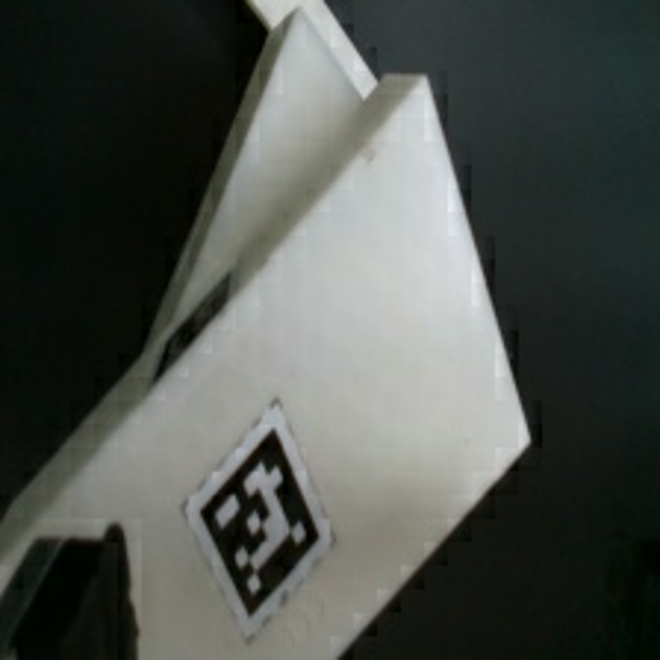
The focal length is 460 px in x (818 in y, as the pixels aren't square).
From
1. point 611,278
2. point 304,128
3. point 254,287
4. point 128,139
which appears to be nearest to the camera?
point 254,287

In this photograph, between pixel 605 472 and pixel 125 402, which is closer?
pixel 125 402

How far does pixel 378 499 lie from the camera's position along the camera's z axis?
10.8cm

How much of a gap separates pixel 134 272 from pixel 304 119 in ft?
0.542

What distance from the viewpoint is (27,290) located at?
0.795ft

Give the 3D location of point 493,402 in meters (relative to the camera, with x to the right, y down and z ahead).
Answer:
(0.037, 0.010, 0.108)

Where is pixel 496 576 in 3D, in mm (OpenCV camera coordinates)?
(114, 100, 329)

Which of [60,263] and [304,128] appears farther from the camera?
[60,263]

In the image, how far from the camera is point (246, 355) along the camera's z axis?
0.096 meters

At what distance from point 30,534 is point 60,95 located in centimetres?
17.8

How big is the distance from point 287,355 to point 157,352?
3.8cm

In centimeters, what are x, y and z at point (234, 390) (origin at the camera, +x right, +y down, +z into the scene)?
(-2.1, 0.8, 9.7)

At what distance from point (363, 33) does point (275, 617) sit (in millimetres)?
196

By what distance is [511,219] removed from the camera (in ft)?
0.945

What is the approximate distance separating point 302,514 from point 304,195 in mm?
41

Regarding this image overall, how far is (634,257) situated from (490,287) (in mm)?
103

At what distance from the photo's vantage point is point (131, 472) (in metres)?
0.096

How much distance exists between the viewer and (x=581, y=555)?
0.341 m

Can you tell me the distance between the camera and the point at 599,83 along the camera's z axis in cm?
28.5

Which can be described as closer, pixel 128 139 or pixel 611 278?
pixel 128 139

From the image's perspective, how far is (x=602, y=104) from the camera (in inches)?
11.33

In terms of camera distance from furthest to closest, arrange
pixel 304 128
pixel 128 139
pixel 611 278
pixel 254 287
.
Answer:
pixel 611 278
pixel 128 139
pixel 304 128
pixel 254 287

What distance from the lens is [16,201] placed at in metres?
0.235
